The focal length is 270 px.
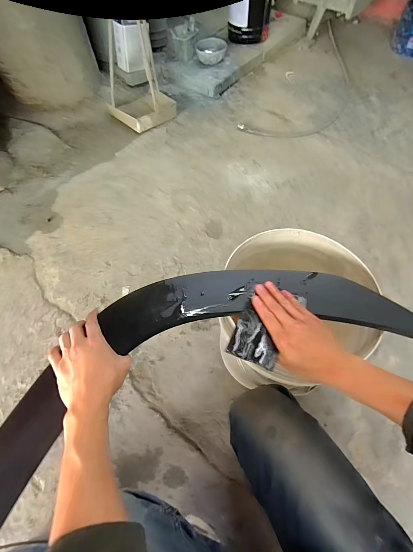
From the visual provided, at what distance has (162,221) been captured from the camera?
3.427 feet

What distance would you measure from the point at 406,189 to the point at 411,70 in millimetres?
900

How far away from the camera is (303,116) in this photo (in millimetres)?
1351

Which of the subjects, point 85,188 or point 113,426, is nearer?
point 113,426

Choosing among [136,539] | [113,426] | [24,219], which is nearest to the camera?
[136,539]

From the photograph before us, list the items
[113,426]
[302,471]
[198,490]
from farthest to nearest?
[113,426], [198,490], [302,471]

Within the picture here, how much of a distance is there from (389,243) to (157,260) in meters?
0.863

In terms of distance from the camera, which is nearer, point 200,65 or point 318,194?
point 318,194

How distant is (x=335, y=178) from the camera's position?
1.160 meters

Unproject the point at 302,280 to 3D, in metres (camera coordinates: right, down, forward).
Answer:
(0.177, 0.009, 0.488)

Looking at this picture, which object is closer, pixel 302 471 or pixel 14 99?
pixel 302 471

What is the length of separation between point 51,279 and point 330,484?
3.116 feet

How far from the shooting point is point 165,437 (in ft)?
2.240

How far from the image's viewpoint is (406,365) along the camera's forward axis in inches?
30.73

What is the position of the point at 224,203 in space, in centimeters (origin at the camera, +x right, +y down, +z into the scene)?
(7.3, -29.6, 109.0)

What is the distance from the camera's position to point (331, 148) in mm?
1237

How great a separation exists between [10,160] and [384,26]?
2.316 m

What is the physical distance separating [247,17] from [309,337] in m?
1.823

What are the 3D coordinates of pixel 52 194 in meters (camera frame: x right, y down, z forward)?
(-0.654, -0.343, 1.131)

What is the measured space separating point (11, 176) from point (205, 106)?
999 millimetres

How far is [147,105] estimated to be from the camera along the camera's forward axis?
1381 millimetres

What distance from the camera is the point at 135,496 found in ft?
1.099

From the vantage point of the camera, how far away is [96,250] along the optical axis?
3.193ft
